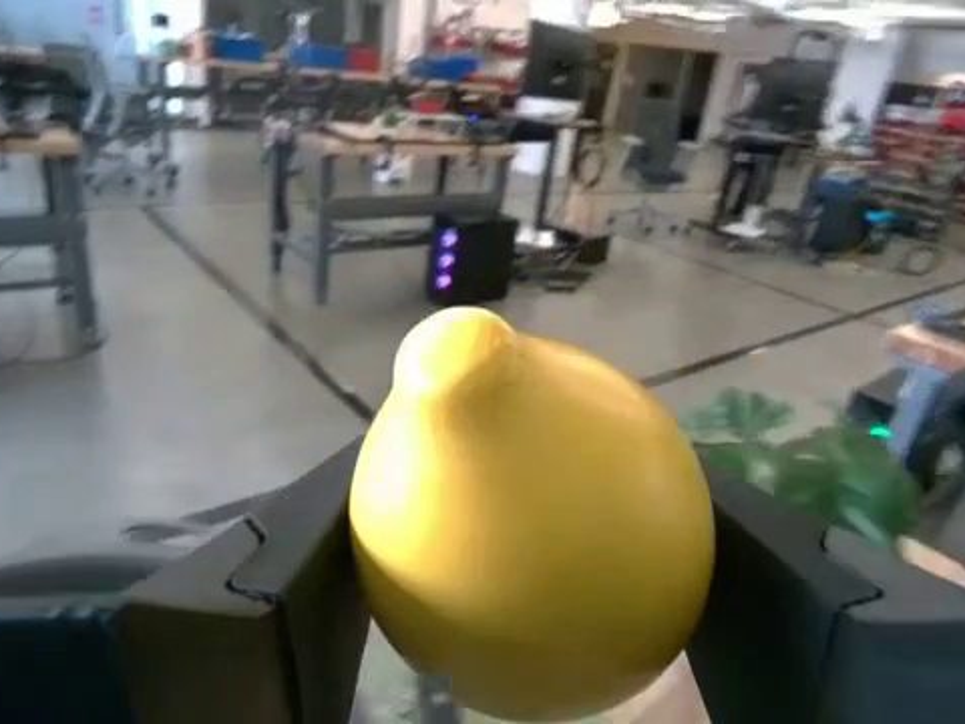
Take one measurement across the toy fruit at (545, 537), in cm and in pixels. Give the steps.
Real size ≈ 4.3 cm
Edges: (359, 458), (703, 605)
Size in the image = √((703 − 359)² + (605 − 458)²) = 374 px
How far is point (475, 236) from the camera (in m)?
3.673
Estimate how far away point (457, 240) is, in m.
3.628
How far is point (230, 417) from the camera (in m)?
2.459
